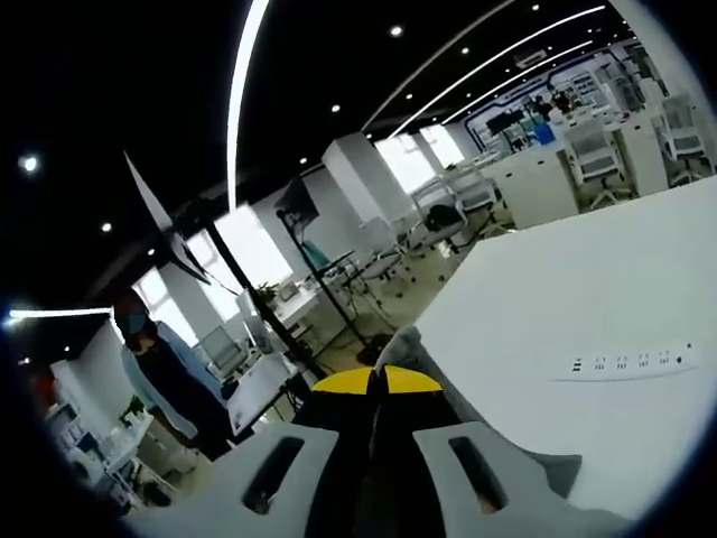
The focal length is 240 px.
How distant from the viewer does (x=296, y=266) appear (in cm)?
457.7

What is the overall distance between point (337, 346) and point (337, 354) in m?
0.191

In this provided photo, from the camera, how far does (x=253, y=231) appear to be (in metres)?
4.321

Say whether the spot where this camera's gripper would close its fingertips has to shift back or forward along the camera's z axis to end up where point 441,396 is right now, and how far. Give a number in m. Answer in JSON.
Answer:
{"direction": "back", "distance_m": 0.049}

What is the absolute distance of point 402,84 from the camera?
10.745 feet

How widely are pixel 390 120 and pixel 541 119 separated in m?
3.561

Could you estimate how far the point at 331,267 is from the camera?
1.786 m

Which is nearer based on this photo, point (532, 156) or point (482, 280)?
point (482, 280)

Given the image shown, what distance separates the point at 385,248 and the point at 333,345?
1630mm

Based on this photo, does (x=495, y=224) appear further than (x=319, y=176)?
No

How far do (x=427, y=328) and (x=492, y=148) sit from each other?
5859 millimetres

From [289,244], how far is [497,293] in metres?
4.476

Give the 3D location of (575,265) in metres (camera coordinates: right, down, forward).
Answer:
(0.509, 0.007, 0.432)

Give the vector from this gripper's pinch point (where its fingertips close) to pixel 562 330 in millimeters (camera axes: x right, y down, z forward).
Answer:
(350, 73, 199)

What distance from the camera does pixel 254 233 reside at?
4.320 meters

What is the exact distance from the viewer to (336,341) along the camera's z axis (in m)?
3.037

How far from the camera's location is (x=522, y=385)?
0.299 metres

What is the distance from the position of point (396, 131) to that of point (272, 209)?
3416mm

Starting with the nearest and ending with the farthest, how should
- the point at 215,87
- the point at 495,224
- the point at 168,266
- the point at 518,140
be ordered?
the point at 215,87
the point at 495,224
the point at 168,266
the point at 518,140

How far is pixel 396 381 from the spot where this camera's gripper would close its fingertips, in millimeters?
35

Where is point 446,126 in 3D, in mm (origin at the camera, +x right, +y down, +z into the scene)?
(1989, -3608, 5356)

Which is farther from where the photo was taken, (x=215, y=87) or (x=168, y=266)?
(x=168, y=266)

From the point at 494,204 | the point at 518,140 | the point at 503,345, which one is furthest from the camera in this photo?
the point at 518,140

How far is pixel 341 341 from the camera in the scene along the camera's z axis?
9.735ft

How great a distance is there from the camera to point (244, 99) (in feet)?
6.591

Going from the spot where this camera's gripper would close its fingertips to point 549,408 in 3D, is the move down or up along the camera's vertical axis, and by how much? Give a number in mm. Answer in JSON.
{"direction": "down", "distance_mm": 161}

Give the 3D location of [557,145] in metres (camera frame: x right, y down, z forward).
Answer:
(2.035, -1.281, 1.765)
